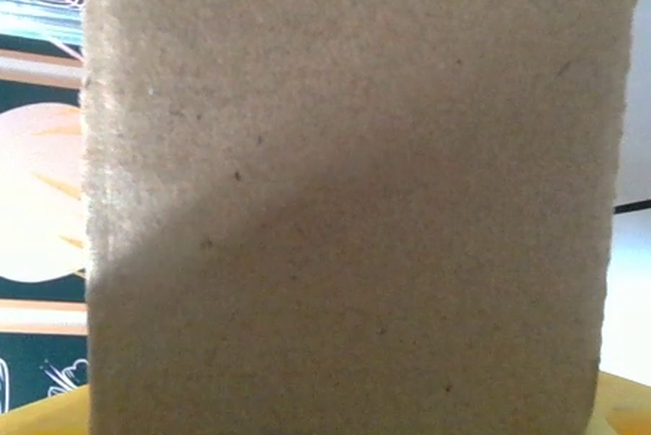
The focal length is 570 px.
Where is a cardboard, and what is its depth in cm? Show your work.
Position in the image: (357, 35)
Edges: (85, 171), (615, 171)
Span in pixels = 615 - 85 = 530 px
Actual span ≈ 5.5 cm
Depth = focal length * actual span / span in pixels = 570 * 5.5 / 530 = 5.9 cm
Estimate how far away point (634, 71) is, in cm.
26.6
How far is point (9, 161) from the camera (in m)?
0.80
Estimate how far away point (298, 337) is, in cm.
6.0
